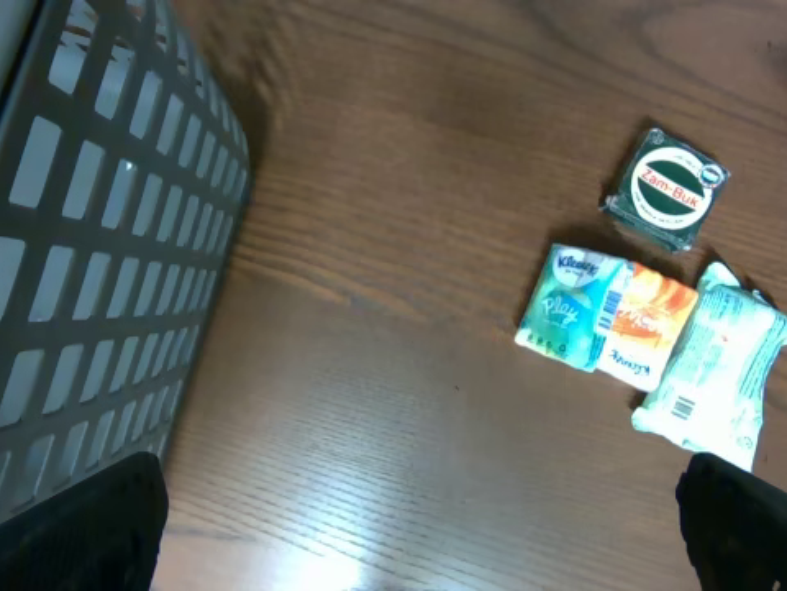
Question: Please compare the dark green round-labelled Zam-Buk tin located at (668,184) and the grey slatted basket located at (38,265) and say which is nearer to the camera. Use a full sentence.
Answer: Between the grey slatted basket located at (38,265) and the dark green round-labelled Zam-Buk tin located at (668,184), the nearer to the camera turns out to be the grey slatted basket.

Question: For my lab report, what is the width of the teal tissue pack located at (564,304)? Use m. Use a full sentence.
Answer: The width across the teal tissue pack located at (564,304) works out to 0.053 m.

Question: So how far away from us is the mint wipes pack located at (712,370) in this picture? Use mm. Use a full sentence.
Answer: The distance from the camera to the mint wipes pack located at (712,370) is 349 mm.

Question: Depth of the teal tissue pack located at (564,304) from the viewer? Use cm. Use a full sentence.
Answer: Looking through the camera, the teal tissue pack located at (564,304) is about 34.3 cm away.

